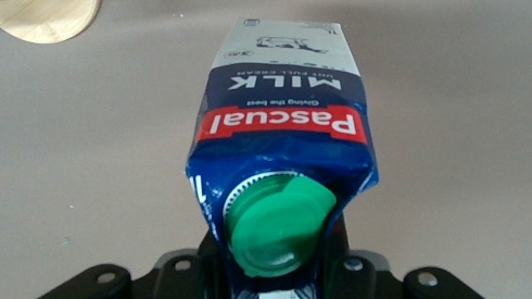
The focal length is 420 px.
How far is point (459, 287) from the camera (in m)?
0.107
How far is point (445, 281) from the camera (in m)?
0.109
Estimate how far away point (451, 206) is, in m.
0.522
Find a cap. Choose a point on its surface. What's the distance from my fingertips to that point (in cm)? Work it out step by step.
Where the fingertips would meet: pixel (278, 248), depth ≈ 16.4 cm
Cap: pixel (281, 229), depth ≈ 11.8 cm
Ahead = object depth - fingertip depth = 11.8 - 16.4 = -4.6 cm
Right of the fingertips ≈ 0.4 cm
Down from the fingertips ≈ -2.3 cm
Total distance = √(ahead² + right² + down²) = √((-4.6)² + 0.4² + (-2.3)²) = 5.2 cm
